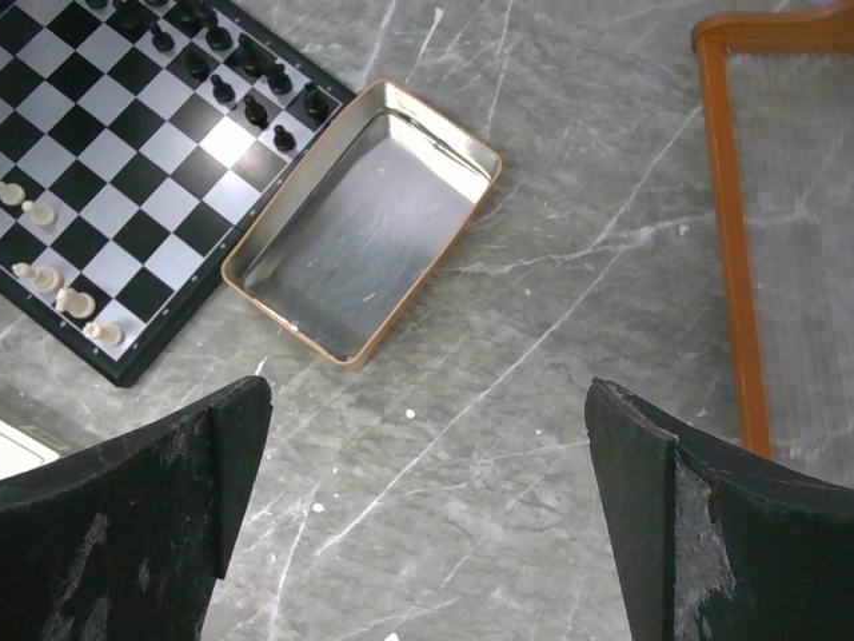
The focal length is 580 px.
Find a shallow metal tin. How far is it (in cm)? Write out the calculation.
Pixel: (356, 227)
Edges: (283, 327), (440, 114)
Apparent span = √((440 − 283)² + (327 − 114)²) = 265 px
True span ≈ 19.8 cm
Depth = focal length × true span ÷ apparent span = 580 × 19.8 ÷ 265 = 43.3 cm
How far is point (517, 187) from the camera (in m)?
0.47
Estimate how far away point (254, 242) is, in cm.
41.3
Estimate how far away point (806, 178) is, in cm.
48.2
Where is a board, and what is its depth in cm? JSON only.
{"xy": [106, 130], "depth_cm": 43.9}
